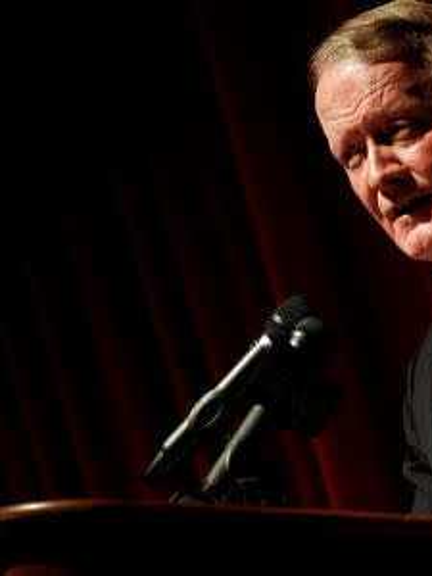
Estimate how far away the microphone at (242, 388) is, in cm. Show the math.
Opposite edges: (306, 299), (149, 484)
Actual size parallel to the image plane ≈ 19.5 cm
Size in the image = sqrt((306 - 149)^2 + (484 - 299)^2) = 243 px
Focal length ≈ 4320 px
Depth = focal length * actual size / size in the image = 4320 * 19.5 / 243 = 346.7 cm
